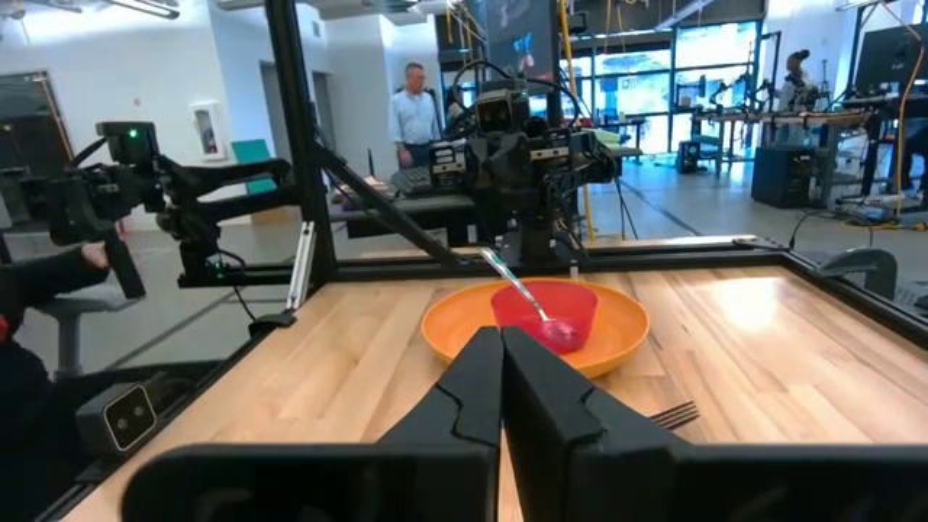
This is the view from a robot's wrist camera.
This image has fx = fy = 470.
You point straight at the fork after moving 6.7 inches to the right and 7.7 inches down.
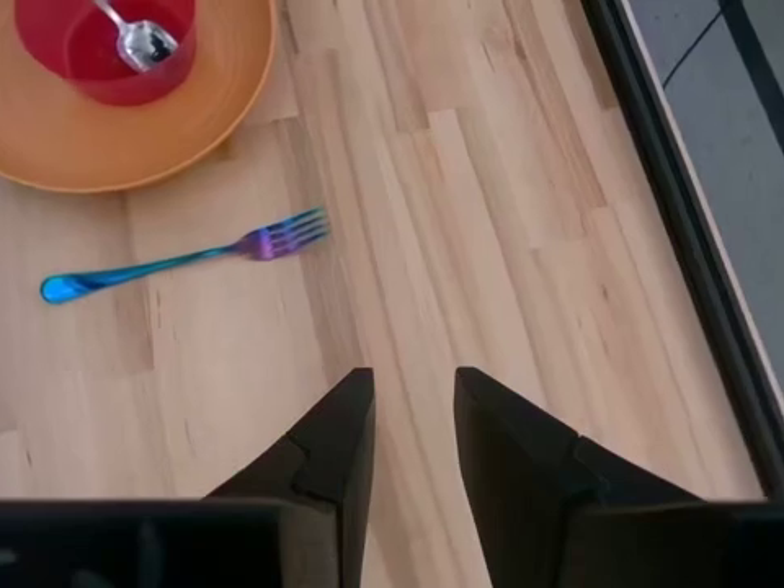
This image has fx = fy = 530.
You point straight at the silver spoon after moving 6.7 inches to the left and 3.7 inches up.
